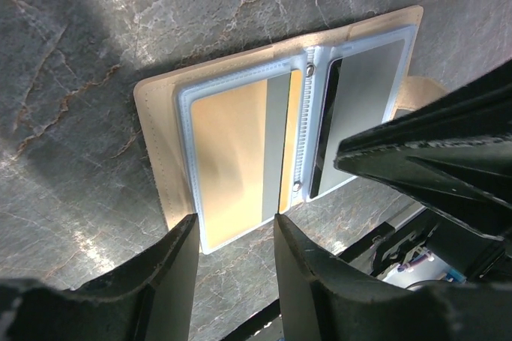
> Taking x as the pixel column, increasing rightward, which object would argmax over x return: the black card at x=327, y=120 or the gold-orange card at x=232, y=157?
The black card.
> If this photo were mirrored horizontally, which would appear on the right, the gold-orange card at x=232, y=157 or the black card at x=327, y=120?
The gold-orange card.
